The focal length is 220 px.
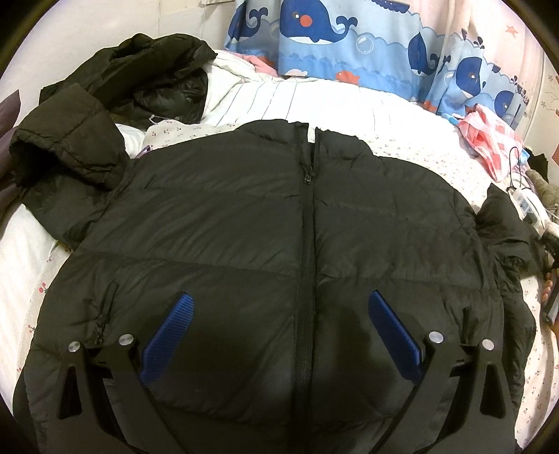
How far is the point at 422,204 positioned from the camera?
0.25 meters

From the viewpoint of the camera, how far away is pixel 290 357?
113 mm

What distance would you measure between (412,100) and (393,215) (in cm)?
88.3

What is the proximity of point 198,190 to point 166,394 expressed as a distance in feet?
0.63

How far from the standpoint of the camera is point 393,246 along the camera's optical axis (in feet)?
0.59

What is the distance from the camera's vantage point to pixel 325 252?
172mm

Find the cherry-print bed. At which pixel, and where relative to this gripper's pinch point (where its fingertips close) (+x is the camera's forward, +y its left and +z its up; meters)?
(412,150), offset (0.314, -0.339, 0.247)

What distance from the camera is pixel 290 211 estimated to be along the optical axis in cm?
21.0

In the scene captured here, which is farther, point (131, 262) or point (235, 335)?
point (131, 262)

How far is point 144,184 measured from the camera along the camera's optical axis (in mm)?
217

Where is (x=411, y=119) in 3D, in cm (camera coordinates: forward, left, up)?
(51.3, -41.3, 35.9)

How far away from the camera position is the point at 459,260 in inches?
6.69

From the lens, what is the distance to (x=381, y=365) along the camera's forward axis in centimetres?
10.4

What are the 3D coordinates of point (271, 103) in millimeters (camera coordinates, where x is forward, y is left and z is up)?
(495, 24, 344)

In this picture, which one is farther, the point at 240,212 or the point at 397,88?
the point at 397,88

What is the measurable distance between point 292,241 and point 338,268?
0.04 m

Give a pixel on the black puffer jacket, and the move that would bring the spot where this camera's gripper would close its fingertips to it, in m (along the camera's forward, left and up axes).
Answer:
(245, 217), offset (0.065, 0.032, 0.050)

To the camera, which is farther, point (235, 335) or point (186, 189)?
point (186, 189)

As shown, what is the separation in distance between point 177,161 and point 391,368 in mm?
307
